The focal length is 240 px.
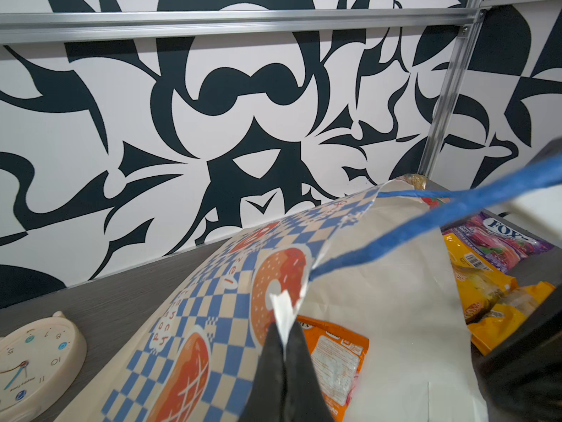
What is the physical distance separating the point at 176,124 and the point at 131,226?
22.5 cm

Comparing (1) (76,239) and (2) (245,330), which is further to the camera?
(1) (76,239)

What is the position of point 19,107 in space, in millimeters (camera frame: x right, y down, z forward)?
(-388, -144, 350)

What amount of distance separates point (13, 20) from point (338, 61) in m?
0.530

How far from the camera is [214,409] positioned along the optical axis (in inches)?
4.00

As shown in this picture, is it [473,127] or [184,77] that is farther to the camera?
[473,127]

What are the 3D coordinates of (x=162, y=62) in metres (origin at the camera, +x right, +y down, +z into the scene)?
(-0.201, -0.236, 0.394)

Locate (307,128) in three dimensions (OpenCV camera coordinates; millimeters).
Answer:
(65, -190, 575)

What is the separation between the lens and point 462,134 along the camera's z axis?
703 mm

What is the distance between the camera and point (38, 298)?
46.2 centimetres

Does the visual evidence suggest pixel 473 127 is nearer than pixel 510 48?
No

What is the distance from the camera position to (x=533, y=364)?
0.141 meters

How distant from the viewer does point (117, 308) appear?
44.1 cm

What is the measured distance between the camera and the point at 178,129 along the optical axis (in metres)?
0.457

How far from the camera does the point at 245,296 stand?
4.71 inches

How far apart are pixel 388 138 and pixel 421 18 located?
0.899 feet

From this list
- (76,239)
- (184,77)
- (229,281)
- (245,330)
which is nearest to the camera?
(245,330)

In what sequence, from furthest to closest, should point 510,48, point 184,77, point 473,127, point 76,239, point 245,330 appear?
1. point 473,127
2. point 510,48
3. point 76,239
4. point 184,77
5. point 245,330

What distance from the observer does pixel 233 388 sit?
3.99 inches

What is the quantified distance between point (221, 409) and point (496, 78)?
0.859 metres

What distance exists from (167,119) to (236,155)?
0.496ft

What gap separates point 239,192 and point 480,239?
53.5 centimetres

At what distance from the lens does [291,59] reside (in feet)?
1.577
